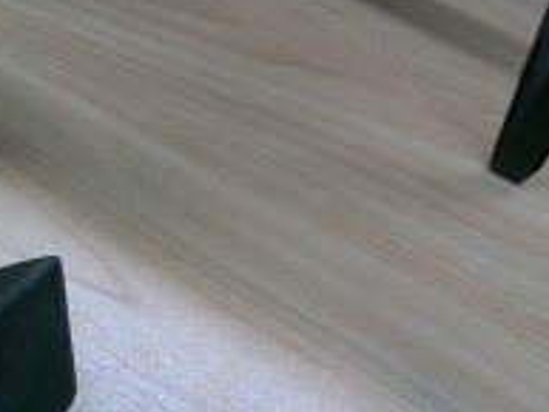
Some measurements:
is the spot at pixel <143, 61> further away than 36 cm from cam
no
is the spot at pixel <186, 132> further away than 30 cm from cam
no
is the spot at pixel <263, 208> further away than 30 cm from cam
no
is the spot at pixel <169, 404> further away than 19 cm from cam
no
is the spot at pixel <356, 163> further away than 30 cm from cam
no
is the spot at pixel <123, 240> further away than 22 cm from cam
no
